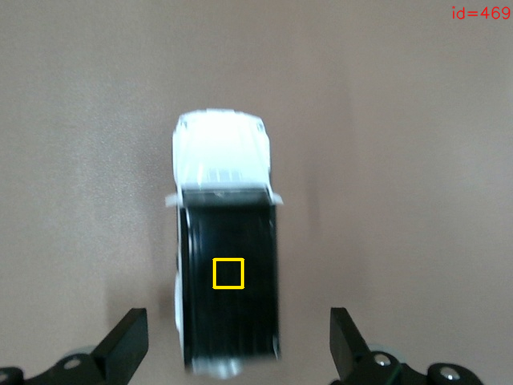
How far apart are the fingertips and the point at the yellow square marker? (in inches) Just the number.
2.0
